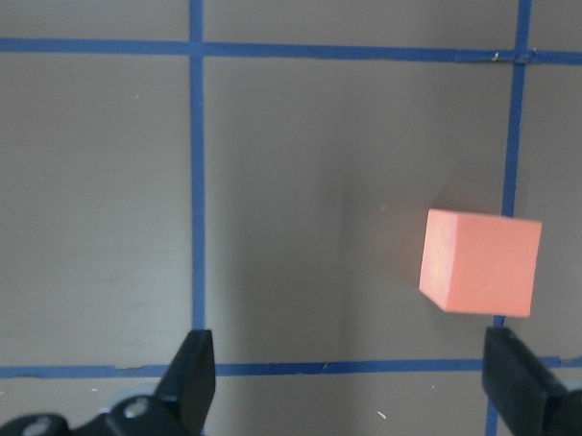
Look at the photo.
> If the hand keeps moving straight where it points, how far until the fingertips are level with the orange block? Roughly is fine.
133 mm
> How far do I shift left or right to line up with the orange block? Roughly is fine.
Right 91 mm
